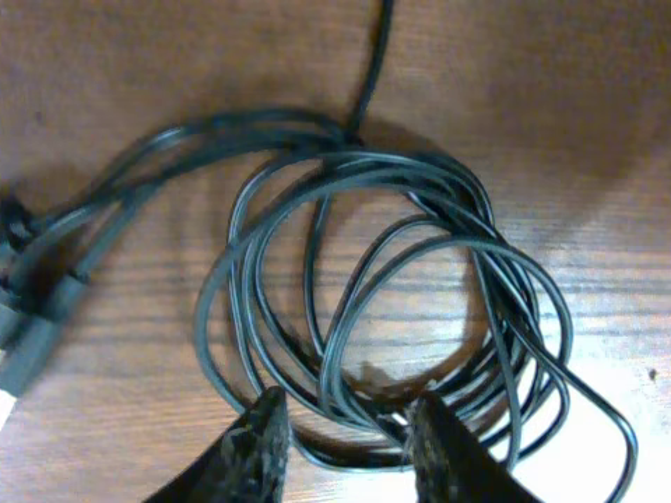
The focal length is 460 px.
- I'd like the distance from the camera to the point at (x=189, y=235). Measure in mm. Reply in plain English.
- The camera is separated from the point at (x=189, y=235) by 140 mm.
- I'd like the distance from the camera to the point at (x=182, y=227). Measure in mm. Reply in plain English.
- The camera is separated from the point at (x=182, y=227) by 139 mm.
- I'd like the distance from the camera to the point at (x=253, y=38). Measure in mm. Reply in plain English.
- The camera is separated from the point at (x=253, y=38) by 130 mm.
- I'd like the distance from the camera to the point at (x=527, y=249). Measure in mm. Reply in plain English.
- The camera is separated from the point at (x=527, y=249) by 165 mm.
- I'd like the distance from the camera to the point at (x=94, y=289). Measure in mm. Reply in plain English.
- The camera is separated from the point at (x=94, y=289) by 139 mm.
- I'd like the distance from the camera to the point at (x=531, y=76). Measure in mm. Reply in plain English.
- The camera is separated from the point at (x=531, y=76) by 148 mm.
